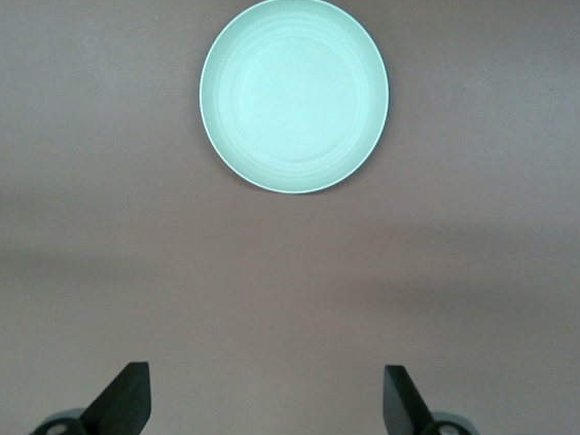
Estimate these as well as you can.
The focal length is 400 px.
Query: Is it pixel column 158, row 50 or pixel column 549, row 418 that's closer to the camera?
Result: pixel column 158, row 50
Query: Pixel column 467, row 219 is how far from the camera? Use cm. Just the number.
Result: 52.0
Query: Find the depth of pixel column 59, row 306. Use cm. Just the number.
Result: 56.3
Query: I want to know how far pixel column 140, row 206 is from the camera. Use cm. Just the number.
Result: 53.1
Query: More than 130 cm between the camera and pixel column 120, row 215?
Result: No
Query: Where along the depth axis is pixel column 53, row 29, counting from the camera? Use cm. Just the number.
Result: 49.2
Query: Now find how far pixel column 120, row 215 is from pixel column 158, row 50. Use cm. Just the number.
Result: 21.6
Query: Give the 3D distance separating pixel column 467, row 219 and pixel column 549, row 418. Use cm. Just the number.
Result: 33.4
